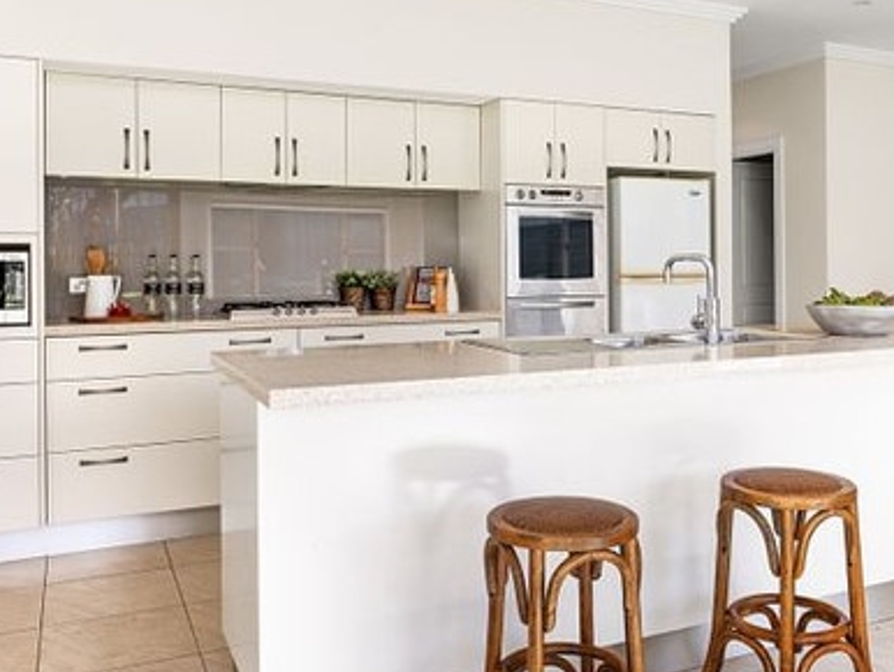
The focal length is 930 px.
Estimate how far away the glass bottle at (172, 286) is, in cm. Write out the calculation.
Opposite edges: (172, 253), (172, 320)
Physical size ≈ 33.0 cm
Apparent size = 320 − 253 = 67 px
Depth = focal length × physical size / apparent size = 930 × 33.0 / 67 = 458.1 cm
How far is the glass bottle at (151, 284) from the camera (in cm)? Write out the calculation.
Opposite edges: (151, 253), (151, 316)
Physical size ≈ 30.8 cm
Apparent size = 316 − 253 = 63 px
Depth = focal length × physical size / apparent size = 930 × 30.8 / 63 = 454.7 cm
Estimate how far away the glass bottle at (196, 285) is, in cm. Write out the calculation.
Opposite edges: (194, 253), (197, 318)
Physical size ≈ 32.5 cm
Apparent size = √((197 − 194)² + (318 − 253)²) = 65 px
Depth = focal length × physical size / apparent size = 930 × 32.5 / 65 = 465.0 cm
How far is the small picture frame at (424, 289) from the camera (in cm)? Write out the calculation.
Opposite edges: (423, 265), (421, 311)
Physical size ≈ 24.3 cm
Apparent size = √((423 − 421)² + (311 − 265)²) = 46 px
Depth = focal length × physical size / apparent size = 930 × 24.3 / 46 = 491.3 cm
